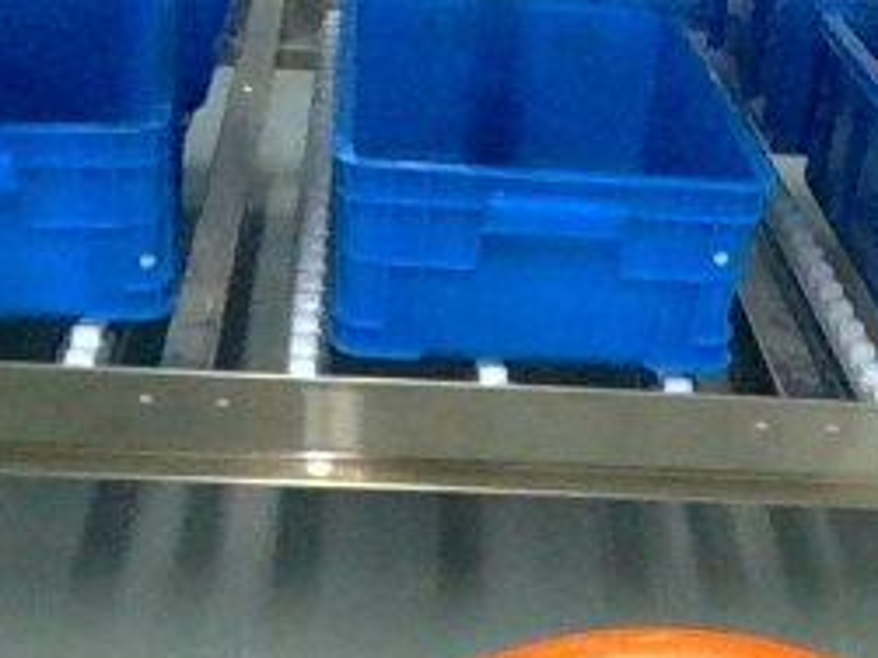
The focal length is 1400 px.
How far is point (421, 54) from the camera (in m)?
1.364
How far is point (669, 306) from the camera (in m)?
1.079
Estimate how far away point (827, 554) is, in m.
1.499
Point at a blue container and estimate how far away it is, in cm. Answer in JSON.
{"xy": [533, 257], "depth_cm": 104.8}
